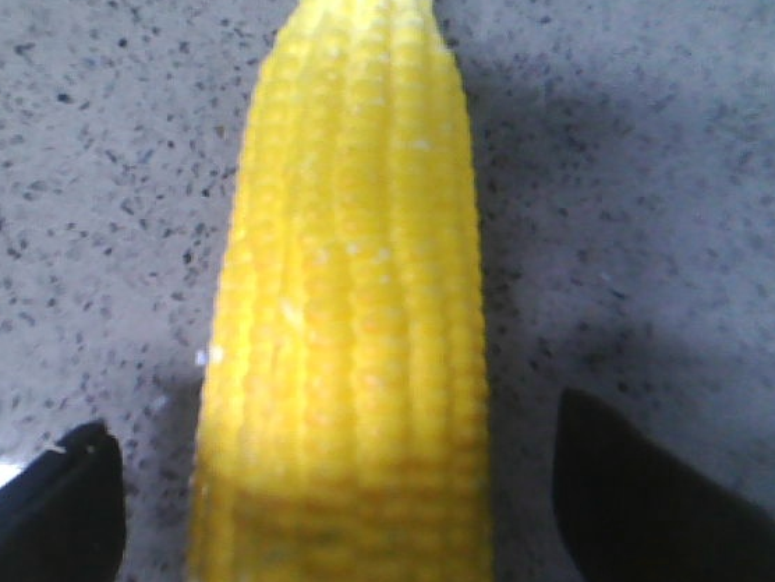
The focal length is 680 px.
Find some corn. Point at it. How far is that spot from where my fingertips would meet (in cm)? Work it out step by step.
Where the fingertips would meet: pixel (347, 469), depth ≈ 11.7 cm
Corn: pixel (339, 517), depth ≈ 9.9 cm
Forward = object depth - fingertip depth = 9.9 - 11.7 = -1.8 cm
Right of the fingertips ≈ -0.2 cm
Down from the fingertips ≈ 0.2 cm
Straight-line distance = √(forward² + right² + down²) = √((-1.8)² + (-0.2)² + 0.2²) = 1.8 cm
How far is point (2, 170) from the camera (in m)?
0.147
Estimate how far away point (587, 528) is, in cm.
10.7
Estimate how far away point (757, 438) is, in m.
0.147
